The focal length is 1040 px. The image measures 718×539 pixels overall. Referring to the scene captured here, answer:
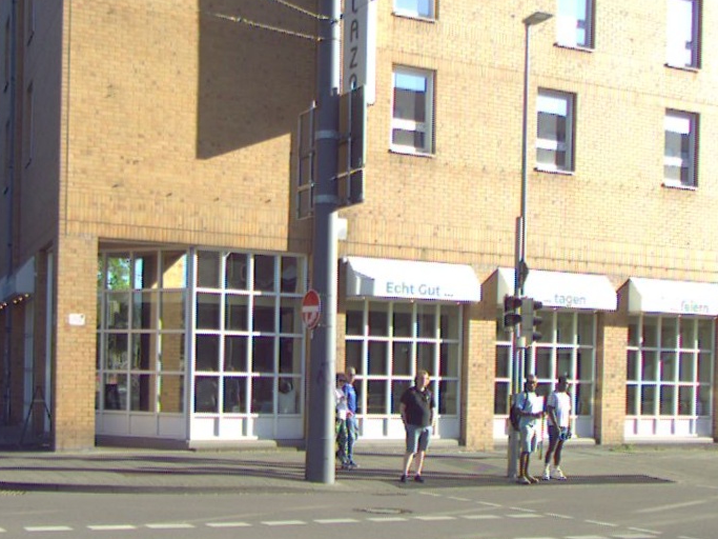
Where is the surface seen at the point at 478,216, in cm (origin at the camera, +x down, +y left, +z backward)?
(-106, -250, -2348)

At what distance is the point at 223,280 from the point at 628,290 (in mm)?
10206

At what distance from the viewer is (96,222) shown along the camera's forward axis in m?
18.9

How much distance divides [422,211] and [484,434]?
4.85 meters

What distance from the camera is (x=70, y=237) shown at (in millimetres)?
18651

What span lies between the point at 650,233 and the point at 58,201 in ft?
46.6

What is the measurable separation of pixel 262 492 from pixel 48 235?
7991mm

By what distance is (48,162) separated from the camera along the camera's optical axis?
20.1 metres

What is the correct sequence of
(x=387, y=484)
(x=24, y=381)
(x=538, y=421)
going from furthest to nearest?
(x=24, y=381) → (x=538, y=421) → (x=387, y=484)

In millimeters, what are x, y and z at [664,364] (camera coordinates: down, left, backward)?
(2230, -7155, -26239)

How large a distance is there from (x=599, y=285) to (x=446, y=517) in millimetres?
13247

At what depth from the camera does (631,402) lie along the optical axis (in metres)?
27.6

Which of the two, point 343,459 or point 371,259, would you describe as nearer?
point 343,459

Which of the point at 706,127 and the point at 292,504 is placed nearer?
the point at 292,504

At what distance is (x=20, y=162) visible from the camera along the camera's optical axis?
2485cm

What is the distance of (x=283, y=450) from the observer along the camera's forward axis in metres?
20.1

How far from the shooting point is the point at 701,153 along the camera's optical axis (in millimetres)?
27282

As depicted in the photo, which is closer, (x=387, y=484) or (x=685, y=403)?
(x=387, y=484)

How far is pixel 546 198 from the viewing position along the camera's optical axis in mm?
24483

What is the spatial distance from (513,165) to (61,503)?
47.4 feet

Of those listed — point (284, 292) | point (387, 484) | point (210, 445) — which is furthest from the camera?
point (284, 292)

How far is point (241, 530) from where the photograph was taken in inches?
419

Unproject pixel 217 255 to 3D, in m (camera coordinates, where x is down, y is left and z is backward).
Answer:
(-0.28, 2.82, -20.51)
